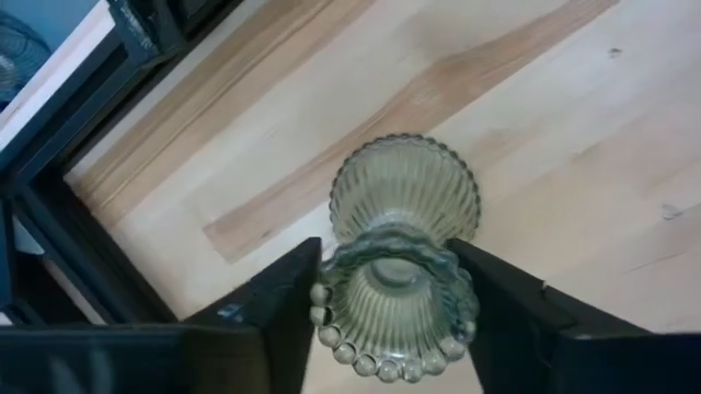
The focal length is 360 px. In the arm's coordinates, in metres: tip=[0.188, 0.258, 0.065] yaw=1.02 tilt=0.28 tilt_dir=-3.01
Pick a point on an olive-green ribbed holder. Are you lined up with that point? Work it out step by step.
Olive-green ribbed holder: pixel (400, 246)
Where the gripper would land: (385, 264)
Offset right in the image ≈ 0.006 m
Offset up in the image ≈ 0.013 m
Image right, in the arm's axes = (cos(yaw), sin(yaw)) = (cos(1.02), sin(1.02)) = (0.523, 0.852)
Image up, in the arm's axes = (-sin(yaw), cos(yaw)) = (-0.852, 0.523)
Move = offset right * image right + offset up * image up = 0.006 * (0.523, 0.852) + 0.013 * (-0.852, 0.523) = (-0.008, 0.012) m
New position = tip + move = (0.188, 0.258) + (-0.008, 0.012) = (0.180, 0.270) m
Length of the move = sqrt((-0.008)^2 + 0.012^2) = 0.014 m
Lined up (within 0.02 m)? 0.014 < 0.02, so yes
